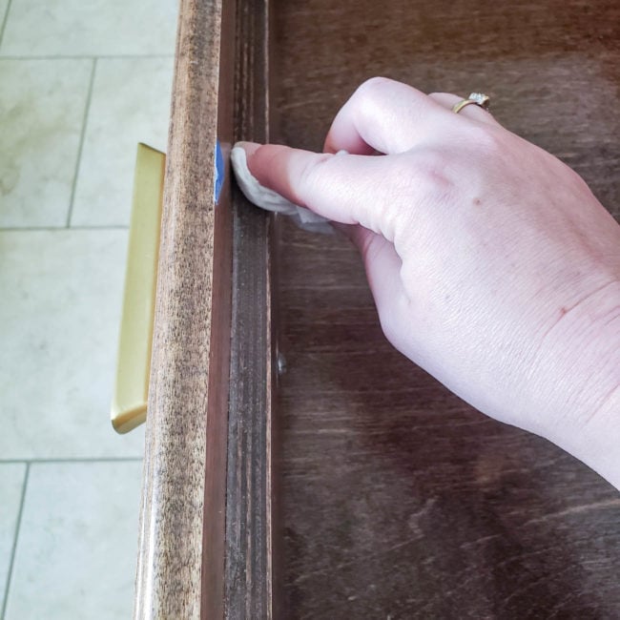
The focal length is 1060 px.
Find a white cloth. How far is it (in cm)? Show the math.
Location: (274, 197)
Edge pixels: (230, 156), (332, 234)
Span in the image = sqrt((332 - 230)^2 + (234 - 156)^2) = 128 px
Actual span ≈ 5.7 cm
Distance from the camera = focal length * actual span / span in the image = 1060 * 5.7 / 128 = 47.2 cm
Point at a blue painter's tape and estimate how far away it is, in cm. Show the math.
Location: (218, 172)
Edge pixels: (217, 201), (218, 140)
Span in the image = sqrt((218 - 217)^2 + (201 - 140)^2) = 61 px
Actual span ≈ 2.6 cm
Distance from the camera = focal length * actual span / span in the image = 1060 * 2.6 / 61 = 45.2 cm
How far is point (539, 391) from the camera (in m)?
0.400
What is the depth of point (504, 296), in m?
0.403
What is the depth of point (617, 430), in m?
0.389
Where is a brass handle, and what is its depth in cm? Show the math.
Location: (139, 293)
Edge pixels: (128, 430), (151, 150)
Span in the image = sqrt((151 - 128)^2 + (430 - 150)^2) = 281 px
Actual span ≈ 13.1 cm
Distance from the camera = focal length * actual span / span in the image = 1060 * 13.1 / 281 = 49.4 cm
